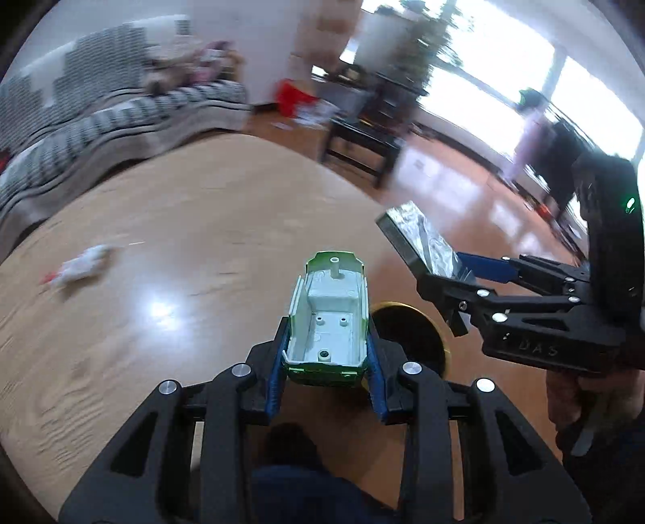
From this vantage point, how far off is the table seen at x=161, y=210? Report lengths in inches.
13.6
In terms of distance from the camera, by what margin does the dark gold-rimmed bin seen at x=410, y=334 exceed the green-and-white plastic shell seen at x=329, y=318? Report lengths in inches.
18.9
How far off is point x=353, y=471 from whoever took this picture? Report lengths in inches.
19.8
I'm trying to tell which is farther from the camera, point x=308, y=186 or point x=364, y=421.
point x=364, y=421
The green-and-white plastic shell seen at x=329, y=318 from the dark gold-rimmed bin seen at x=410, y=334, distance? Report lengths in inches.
21.9
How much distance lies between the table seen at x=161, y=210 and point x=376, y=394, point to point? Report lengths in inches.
16.4
